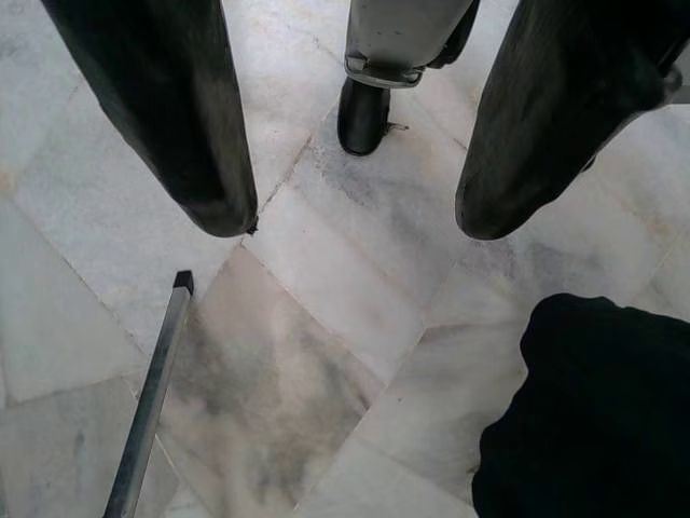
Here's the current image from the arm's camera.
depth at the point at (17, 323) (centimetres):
64
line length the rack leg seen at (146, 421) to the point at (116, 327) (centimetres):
25
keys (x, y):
can't see any keys
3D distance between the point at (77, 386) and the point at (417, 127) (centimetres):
64
